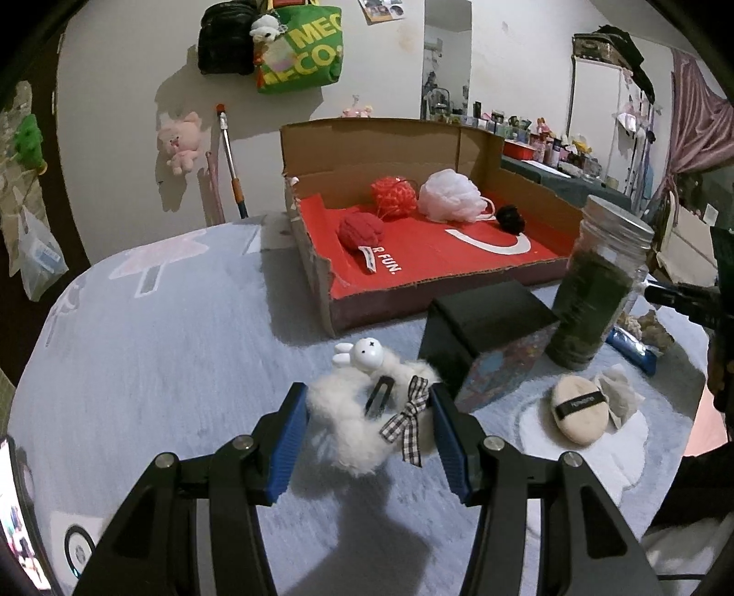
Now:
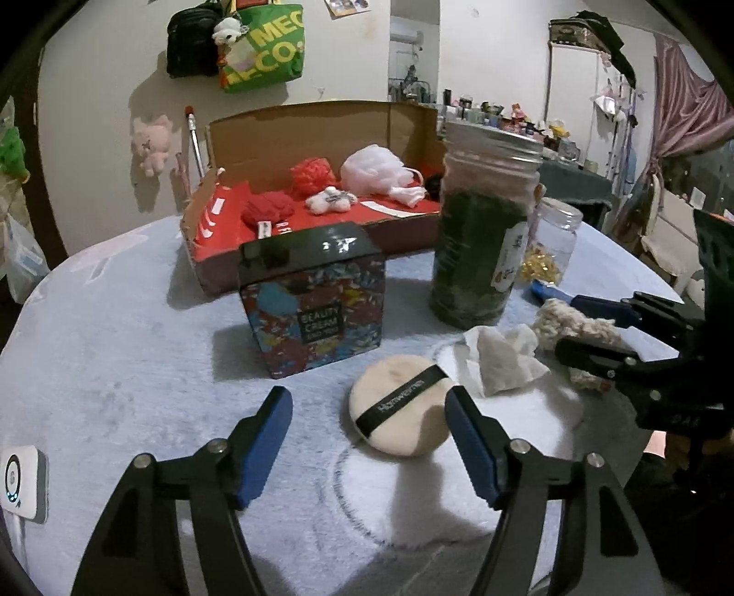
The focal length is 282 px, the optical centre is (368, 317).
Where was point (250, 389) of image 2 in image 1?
hidden
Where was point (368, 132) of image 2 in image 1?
[439, 155]
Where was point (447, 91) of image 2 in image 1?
[478, 103]
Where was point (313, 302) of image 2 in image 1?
[509, 362]
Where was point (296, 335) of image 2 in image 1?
[483, 389]
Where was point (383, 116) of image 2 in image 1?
[454, 139]
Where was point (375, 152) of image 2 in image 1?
[457, 180]
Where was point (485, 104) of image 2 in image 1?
[513, 118]
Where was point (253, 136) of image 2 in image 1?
[328, 147]
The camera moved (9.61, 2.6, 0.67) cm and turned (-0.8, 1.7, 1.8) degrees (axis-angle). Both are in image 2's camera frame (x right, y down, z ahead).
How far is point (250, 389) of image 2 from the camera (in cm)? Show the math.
Same point in image 1: hidden, so can't triangulate
Depth: about 14.3 cm
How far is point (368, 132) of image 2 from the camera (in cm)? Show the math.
Same point in image 1: (439, 155)
Lens distortion: too large to triangulate
Depth: about 38.7 cm
